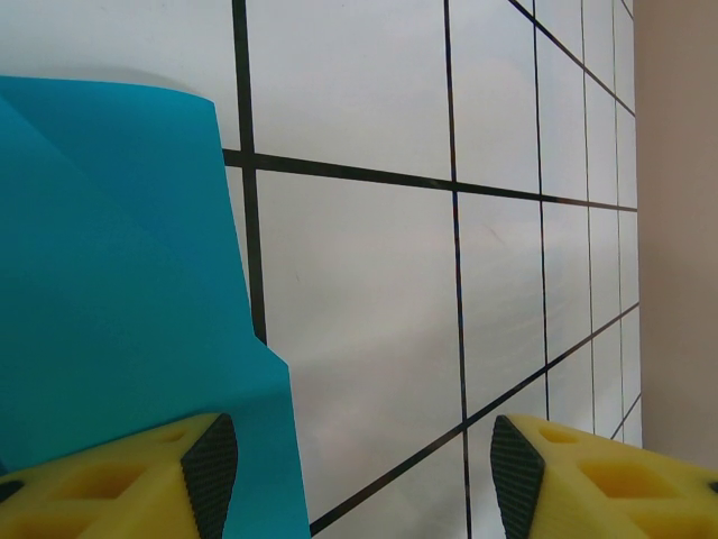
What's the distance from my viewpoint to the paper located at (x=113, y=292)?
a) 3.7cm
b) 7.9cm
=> b)
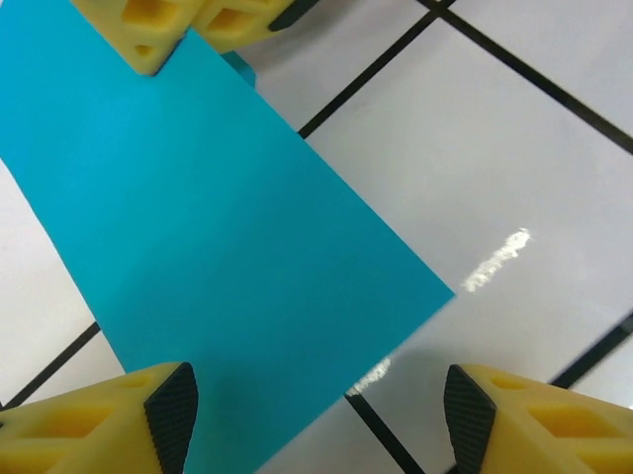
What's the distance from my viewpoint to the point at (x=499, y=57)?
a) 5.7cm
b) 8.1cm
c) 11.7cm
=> c)
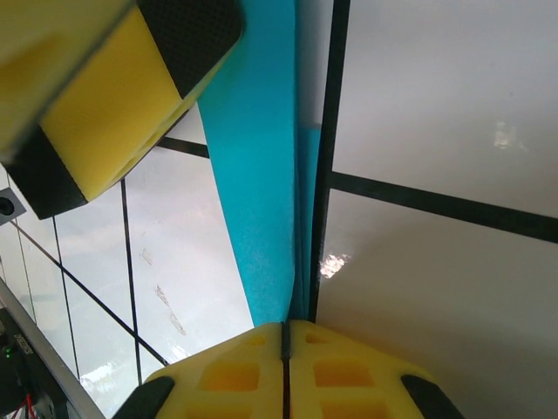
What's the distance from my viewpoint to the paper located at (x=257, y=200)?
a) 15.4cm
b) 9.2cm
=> b)
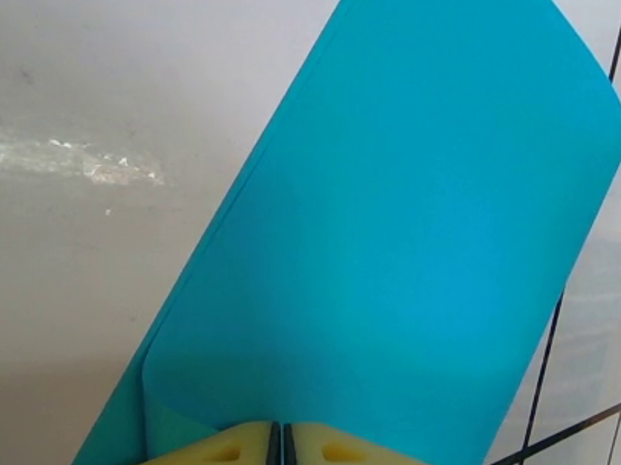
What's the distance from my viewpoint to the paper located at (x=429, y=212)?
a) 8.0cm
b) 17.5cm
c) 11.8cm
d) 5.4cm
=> c)
